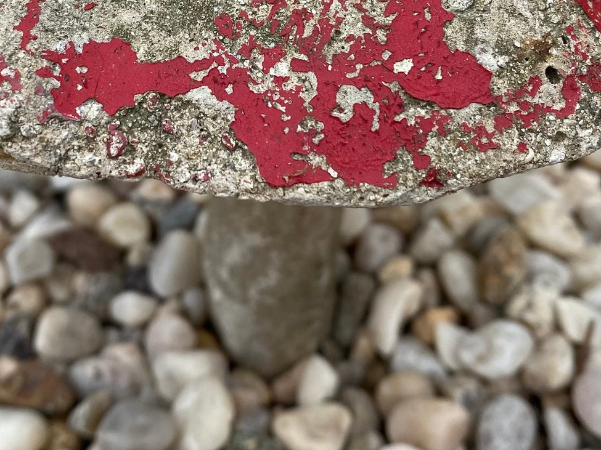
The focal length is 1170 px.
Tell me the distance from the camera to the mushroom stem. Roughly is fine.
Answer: Roughly 440 millimetres
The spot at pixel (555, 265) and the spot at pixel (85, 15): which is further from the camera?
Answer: The spot at pixel (555, 265)
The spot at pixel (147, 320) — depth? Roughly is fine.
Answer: Roughly 497 millimetres
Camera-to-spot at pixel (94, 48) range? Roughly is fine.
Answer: Roughly 313 millimetres
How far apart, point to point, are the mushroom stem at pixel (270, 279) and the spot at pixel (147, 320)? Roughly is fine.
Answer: Roughly 81 millimetres
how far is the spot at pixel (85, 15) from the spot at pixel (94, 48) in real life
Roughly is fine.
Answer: Roughly 10 millimetres
